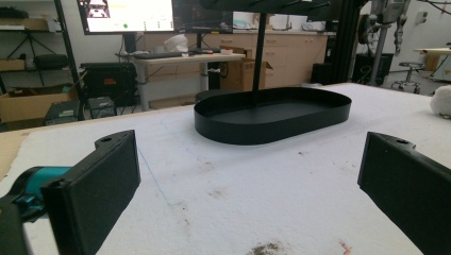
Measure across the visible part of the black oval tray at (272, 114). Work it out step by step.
Actual span: about 25.6 cm
Opposite edges: (194, 123), (350, 107)
Span in the image = sqrt((350 - 194)^2 + (123 - 107)^2) = 157 px
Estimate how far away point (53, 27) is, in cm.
231.2
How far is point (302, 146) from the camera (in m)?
0.305
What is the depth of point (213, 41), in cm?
239.1
